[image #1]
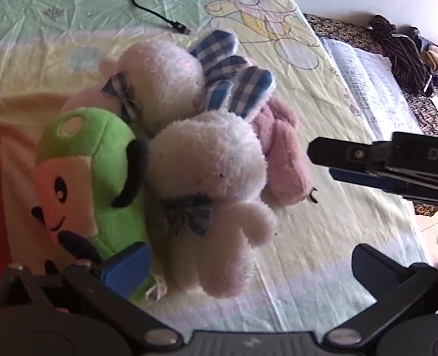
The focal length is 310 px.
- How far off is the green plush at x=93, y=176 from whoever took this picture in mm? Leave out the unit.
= 157
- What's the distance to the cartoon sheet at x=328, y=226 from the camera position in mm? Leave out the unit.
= 276
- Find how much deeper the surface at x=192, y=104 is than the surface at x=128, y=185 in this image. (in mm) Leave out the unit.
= 74
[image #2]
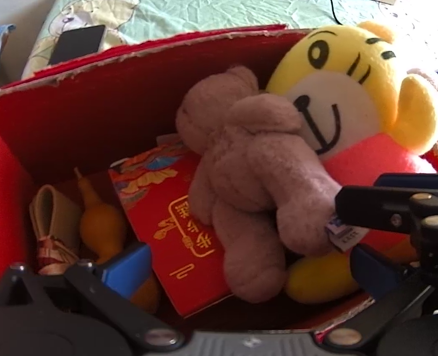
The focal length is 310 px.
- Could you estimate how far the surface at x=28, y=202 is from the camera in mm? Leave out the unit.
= 228
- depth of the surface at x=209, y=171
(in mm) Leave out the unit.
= 199
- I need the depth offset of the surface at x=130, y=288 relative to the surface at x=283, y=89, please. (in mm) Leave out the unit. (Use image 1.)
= -233
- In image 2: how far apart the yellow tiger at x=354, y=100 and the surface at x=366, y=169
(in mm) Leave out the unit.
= 40
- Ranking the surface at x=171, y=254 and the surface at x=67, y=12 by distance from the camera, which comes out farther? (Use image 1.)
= surface at x=67, y=12
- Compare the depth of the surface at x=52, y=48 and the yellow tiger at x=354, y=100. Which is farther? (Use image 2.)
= surface at x=52, y=48
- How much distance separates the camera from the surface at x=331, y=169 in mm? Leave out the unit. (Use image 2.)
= 172
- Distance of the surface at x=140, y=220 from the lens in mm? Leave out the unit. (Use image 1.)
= 177
